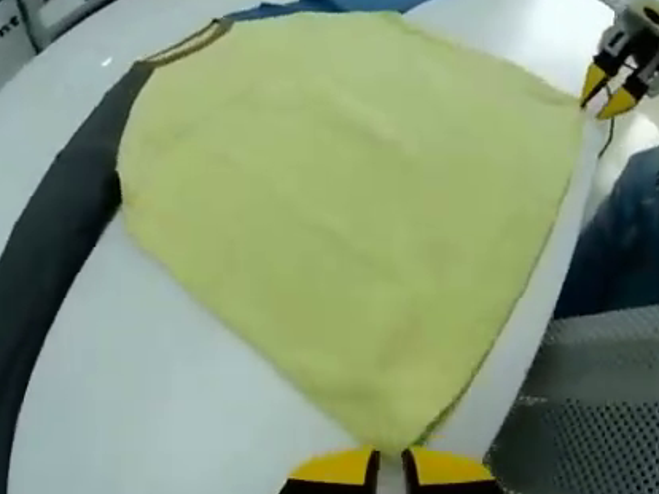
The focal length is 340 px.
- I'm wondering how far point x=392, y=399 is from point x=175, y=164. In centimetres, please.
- roughly 20.0 centimetres
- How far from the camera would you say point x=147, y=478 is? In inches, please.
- roughly 4.7 inches
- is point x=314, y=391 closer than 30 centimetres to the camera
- yes
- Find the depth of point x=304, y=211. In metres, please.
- roughly 0.191 metres
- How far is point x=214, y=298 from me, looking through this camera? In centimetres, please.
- roughly 16.6 centimetres
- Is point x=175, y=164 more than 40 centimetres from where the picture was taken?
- no
